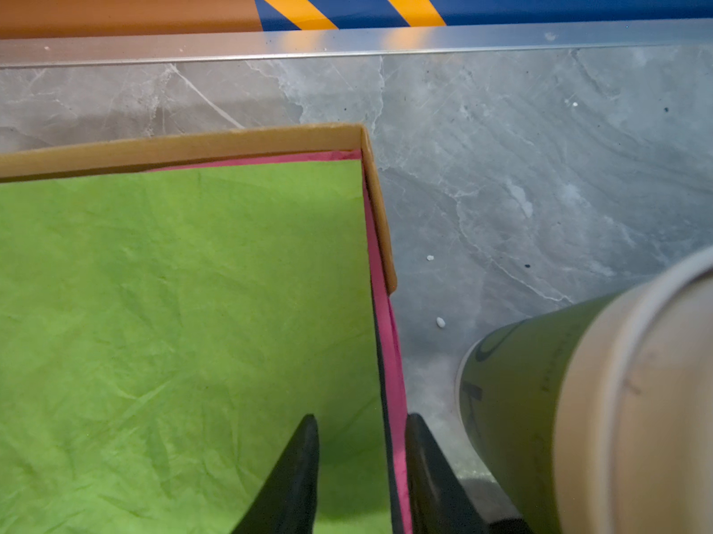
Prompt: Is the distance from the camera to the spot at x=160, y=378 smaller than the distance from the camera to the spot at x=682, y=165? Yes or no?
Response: yes

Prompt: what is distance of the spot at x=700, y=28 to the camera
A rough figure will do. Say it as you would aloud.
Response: nine inches

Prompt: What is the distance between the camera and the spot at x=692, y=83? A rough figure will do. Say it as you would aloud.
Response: eight inches

